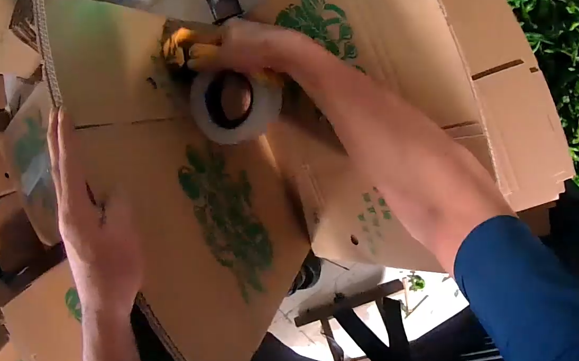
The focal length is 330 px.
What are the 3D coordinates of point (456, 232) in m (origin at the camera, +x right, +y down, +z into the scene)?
(0.139, 0.041, 0.243)

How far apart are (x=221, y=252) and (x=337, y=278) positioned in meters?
0.433

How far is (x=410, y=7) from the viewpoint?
281 mm

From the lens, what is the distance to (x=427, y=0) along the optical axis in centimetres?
26.2

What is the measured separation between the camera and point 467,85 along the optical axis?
26.8 centimetres

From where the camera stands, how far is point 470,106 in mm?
272

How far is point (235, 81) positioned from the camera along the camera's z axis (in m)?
0.428

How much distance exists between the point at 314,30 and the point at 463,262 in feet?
1.093

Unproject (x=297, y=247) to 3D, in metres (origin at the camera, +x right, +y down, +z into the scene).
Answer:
(0.013, 0.117, 0.562)

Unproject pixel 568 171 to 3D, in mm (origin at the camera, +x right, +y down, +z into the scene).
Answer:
(410, -29, 352)

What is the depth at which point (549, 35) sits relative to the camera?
501 millimetres

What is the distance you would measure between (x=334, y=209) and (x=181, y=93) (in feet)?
0.964

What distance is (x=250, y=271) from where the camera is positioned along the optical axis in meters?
0.399

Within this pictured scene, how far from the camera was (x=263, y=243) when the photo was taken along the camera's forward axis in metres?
0.452

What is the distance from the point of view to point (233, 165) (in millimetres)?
451

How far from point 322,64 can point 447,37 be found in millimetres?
124
